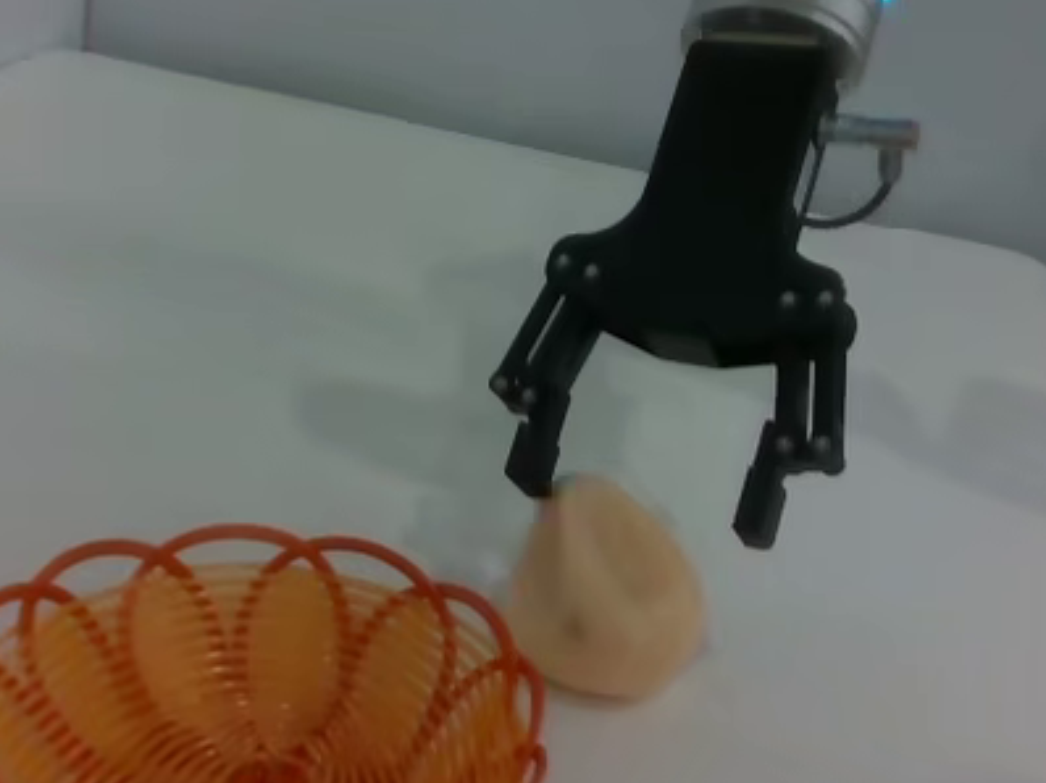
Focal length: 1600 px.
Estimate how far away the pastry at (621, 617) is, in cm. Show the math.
Real size ~ 6.0 cm
Endpoints: (529, 525), (678, 674)
Apparent size = sqrt((678 - 529)**2 + (674 - 525)**2) = 211 px
Distance = focal length * real size / apparent size = 1600 * 6.0 / 211 = 45.5 cm
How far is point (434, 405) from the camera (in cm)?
60.5
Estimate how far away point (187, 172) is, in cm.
79.4
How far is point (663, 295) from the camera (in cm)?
45.1
